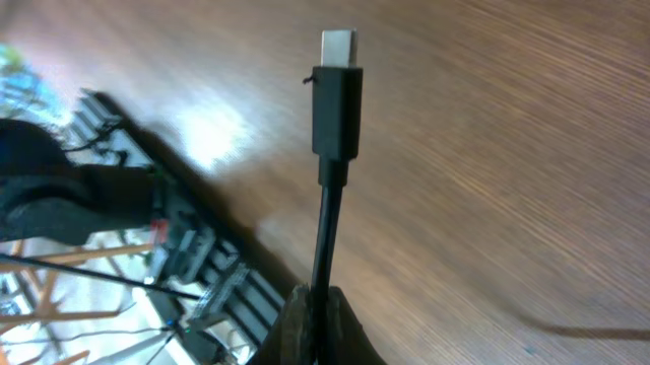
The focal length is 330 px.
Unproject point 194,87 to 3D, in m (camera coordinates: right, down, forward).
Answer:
(-0.136, -0.100, 0.351)

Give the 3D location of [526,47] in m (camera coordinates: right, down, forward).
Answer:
(0.130, -0.086, 0.209)

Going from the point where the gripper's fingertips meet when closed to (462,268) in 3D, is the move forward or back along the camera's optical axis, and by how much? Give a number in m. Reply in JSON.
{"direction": "forward", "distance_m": 0.128}

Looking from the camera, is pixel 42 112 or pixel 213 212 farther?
pixel 42 112

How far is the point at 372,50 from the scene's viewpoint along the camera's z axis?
25.8cm

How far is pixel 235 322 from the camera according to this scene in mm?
302

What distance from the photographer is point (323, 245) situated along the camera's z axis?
0.289 feet

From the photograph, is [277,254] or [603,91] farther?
[277,254]

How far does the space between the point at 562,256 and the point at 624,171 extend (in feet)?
0.19

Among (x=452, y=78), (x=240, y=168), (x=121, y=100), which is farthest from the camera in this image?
(x=121, y=100)

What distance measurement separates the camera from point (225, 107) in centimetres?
32.9

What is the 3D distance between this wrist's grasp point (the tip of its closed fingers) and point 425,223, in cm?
15.8

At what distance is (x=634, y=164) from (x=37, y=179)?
14.63 inches

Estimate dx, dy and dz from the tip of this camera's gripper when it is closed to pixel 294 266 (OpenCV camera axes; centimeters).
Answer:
(-2.4, 3.9, 19.1)

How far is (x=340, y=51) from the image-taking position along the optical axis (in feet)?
0.23

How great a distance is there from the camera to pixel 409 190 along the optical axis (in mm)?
241

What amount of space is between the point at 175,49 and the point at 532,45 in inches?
13.58

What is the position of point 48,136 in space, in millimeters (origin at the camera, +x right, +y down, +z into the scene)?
(-215, -36, 256)

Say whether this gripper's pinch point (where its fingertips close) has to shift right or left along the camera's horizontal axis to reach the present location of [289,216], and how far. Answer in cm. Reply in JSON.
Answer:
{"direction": "left", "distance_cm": 2.8}

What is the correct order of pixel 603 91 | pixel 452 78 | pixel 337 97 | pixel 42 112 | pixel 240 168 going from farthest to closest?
pixel 42 112 → pixel 240 168 → pixel 452 78 → pixel 603 91 → pixel 337 97

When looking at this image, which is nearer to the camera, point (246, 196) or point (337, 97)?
point (337, 97)

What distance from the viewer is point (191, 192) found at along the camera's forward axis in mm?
337

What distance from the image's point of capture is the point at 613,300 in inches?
7.29

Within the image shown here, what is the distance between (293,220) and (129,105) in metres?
0.28

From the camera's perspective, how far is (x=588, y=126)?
0.19 m

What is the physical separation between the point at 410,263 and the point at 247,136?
186 millimetres

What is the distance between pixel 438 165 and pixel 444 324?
11.1cm
